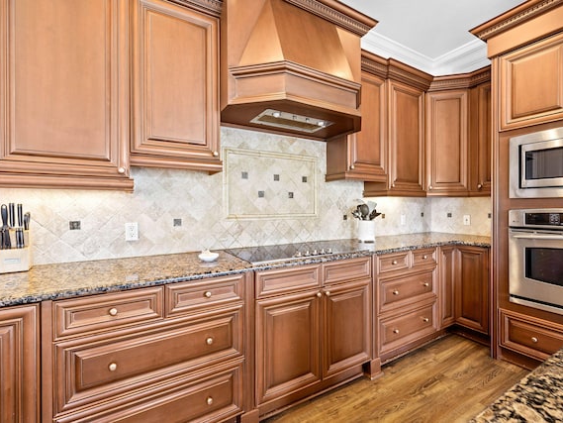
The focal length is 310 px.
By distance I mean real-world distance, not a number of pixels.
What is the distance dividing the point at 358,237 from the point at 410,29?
79.5 inches

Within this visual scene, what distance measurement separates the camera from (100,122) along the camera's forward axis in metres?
1.62

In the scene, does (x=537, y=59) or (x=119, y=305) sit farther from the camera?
(x=537, y=59)

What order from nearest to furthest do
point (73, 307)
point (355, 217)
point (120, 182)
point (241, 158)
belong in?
point (73, 307) → point (120, 182) → point (241, 158) → point (355, 217)

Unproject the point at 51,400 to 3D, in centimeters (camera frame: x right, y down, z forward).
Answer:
(-96, 79, 131)

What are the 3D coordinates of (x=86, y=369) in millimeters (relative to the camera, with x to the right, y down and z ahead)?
(-857, 693, 1373)

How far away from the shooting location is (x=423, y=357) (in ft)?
8.54

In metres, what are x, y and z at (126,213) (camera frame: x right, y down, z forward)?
(-1.01, 0.01, 2.02)

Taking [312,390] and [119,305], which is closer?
[119,305]

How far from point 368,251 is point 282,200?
0.83m

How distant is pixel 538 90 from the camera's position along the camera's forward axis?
2.19 m

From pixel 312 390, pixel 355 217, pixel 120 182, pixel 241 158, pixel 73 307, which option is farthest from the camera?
pixel 355 217

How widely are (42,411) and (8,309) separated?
457 millimetres

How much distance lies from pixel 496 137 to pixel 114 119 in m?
2.76

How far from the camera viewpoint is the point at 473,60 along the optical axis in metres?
3.24

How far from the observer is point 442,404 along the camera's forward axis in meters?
2.00

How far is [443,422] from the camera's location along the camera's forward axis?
183 cm

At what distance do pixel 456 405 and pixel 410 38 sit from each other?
318 cm

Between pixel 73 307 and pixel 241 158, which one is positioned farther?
pixel 241 158

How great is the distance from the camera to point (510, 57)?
7.69 ft

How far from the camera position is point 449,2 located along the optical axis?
8.05ft

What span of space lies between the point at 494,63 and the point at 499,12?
53 centimetres

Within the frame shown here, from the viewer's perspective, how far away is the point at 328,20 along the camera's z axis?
2.20m
